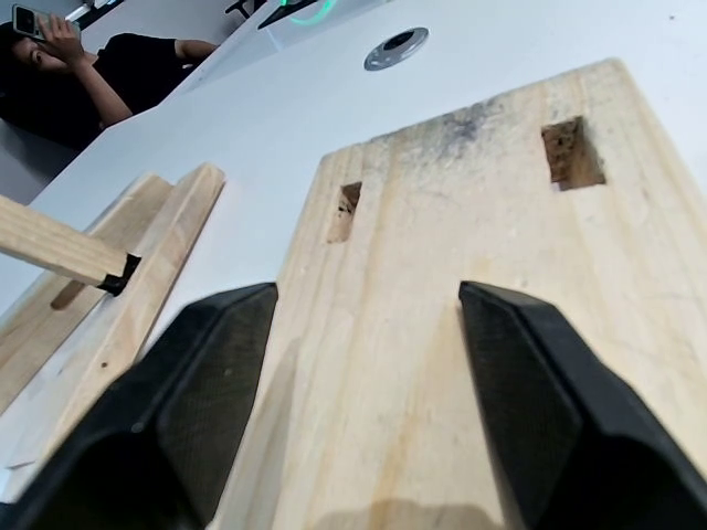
How far does the spot at pixel column 336, row 261 sit from the spot at pixel column 352, row 505? Use centimetres. Number only. -> 7.8
is the camera less than 3.9 cm away from the spot at pixel column 626, row 349
Write 1 for yes and 0 for no. -> 0
Is the spot at pixel column 534, row 188 at a shallower depth than the spot at pixel column 352, row 505? Write 1 for yes and 0 for no. -> 0
Give the depth of the spot at pixel column 496, row 296 relative to the camera. Use centimetres. Number only. -> 7.8
Tell me the distance between the camera and the spot at pixel column 611, row 181. Use centimetres. Number only. -> 10.0
Nearer to camera: the spot at pixel column 336, row 261, or the spot at pixel column 537, row 315? -> spot at pixel column 537, row 315
